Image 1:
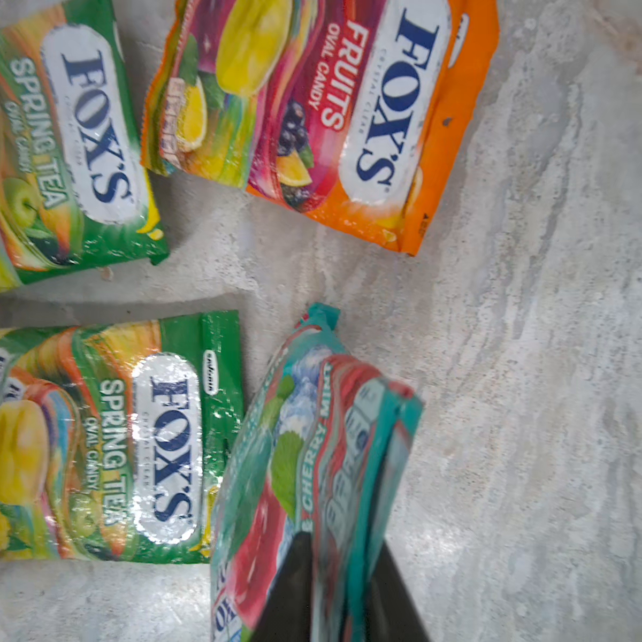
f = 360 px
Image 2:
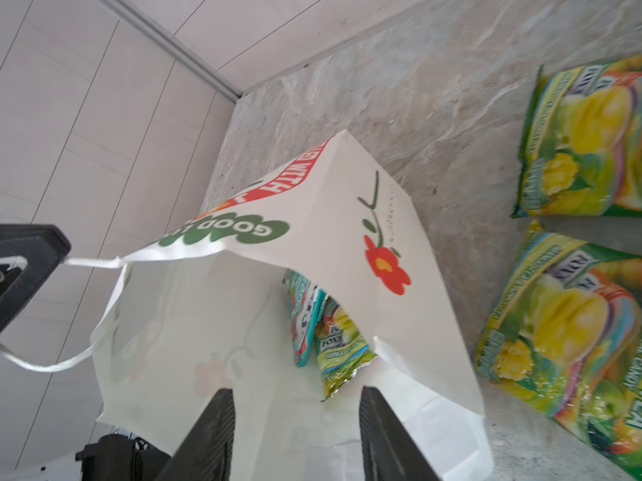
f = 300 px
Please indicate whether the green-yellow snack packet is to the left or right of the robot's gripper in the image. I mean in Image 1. left
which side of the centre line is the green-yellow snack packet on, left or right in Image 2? right
